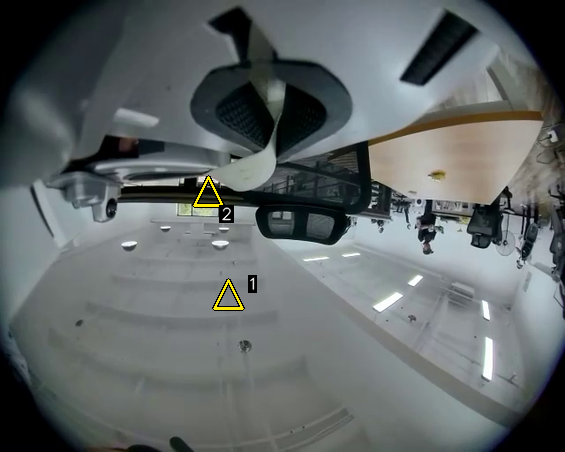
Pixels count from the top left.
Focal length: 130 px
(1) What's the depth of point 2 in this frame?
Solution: 1.8 feet.
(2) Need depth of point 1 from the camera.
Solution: 11.2 feet.
